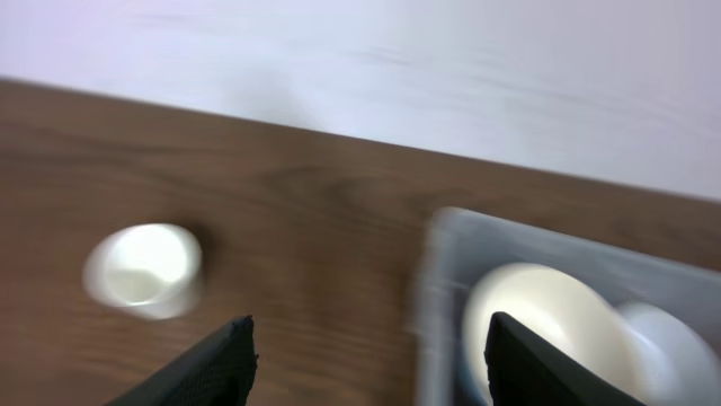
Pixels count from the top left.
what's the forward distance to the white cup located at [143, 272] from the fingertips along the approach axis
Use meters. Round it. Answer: Approximately 0.21 meters
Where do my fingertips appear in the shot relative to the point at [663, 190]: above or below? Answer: Below
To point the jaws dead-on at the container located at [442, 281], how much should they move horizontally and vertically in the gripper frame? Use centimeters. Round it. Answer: 7 centimeters right, then 13 centimeters down
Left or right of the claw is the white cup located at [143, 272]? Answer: Left
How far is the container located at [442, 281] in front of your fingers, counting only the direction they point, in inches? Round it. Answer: Approximately 7 inches
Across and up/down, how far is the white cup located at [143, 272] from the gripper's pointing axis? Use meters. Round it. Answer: 0.21 meters left, then 0.14 meters down
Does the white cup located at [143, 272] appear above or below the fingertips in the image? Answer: Above
